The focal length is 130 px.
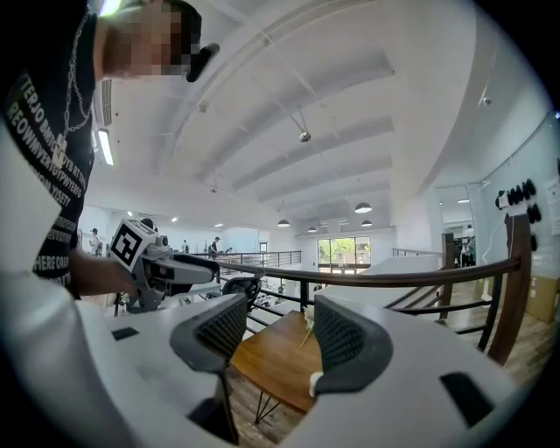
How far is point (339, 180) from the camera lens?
13.909ft

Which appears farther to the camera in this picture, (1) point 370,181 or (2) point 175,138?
(1) point 370,181

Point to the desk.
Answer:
[271, 359]

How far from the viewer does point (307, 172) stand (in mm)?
4162

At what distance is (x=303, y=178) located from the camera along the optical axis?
4547 mm

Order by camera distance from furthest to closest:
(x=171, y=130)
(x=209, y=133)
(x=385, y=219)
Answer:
(x=385, y=219)
(x=209, y=133)
(x=171, y=130)

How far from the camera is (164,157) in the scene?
2.42 meters

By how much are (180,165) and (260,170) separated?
2.47m

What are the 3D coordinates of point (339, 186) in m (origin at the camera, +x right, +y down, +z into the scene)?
(2.303, -1.611, 4.676)

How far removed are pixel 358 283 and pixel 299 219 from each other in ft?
18.40

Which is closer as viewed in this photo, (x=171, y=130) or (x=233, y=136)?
(x=171, y=130)

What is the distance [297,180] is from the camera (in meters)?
4.65

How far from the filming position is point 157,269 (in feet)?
0.54

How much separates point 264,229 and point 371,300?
15.478 ft

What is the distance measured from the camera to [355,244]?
563.6 cm

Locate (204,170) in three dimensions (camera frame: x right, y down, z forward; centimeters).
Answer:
(-238.9, -187.2, 368.5)

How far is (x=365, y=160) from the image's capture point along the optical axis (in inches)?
129.88

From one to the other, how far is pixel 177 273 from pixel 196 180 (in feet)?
17.26
